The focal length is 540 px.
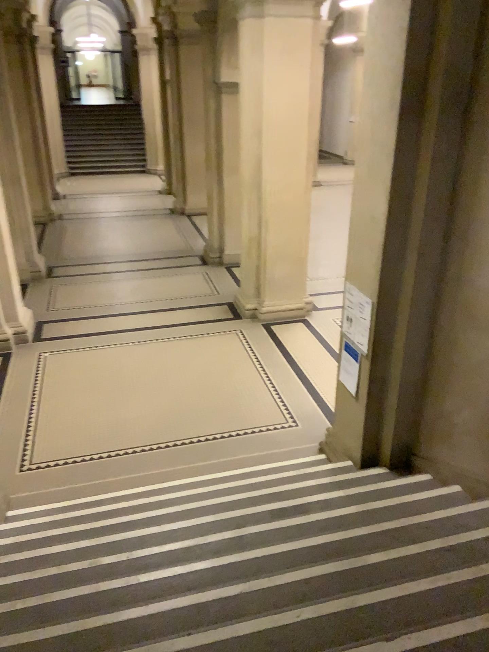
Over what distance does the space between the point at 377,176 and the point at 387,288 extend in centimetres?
77

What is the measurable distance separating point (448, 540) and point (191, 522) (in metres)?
1.59

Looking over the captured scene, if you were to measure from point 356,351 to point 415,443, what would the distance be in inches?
32.3

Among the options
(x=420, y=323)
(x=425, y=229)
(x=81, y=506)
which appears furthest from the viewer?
(x=81, y=506)

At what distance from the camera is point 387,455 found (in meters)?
4.20

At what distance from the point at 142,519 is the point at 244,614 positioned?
5.22 feet

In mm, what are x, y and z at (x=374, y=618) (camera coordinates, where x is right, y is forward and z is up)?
(525, 2154, -1202)

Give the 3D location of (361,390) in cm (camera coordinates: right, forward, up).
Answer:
(92, 418, -55)

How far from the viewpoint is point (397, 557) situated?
2.66m

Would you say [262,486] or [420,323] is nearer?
[420,323]

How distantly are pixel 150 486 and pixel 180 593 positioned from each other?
2.03 metres

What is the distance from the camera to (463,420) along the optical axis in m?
3.44

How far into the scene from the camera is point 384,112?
11.4 feet

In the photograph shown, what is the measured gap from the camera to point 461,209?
3312mm

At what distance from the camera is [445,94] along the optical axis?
316cm

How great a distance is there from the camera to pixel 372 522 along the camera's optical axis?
125 inches

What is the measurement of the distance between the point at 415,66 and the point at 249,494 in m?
3.07

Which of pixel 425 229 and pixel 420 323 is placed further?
pixel 420 323

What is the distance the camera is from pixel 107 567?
2963mm

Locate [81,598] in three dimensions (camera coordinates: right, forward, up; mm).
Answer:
(-793, 2631, -1369)

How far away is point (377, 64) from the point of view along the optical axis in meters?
3.42

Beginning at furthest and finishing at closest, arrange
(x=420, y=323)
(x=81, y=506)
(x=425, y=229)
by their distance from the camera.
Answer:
(x=81, y=506) > (x=420, y=323) > (x=425, y=229)

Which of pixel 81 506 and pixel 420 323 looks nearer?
pixel 420 323
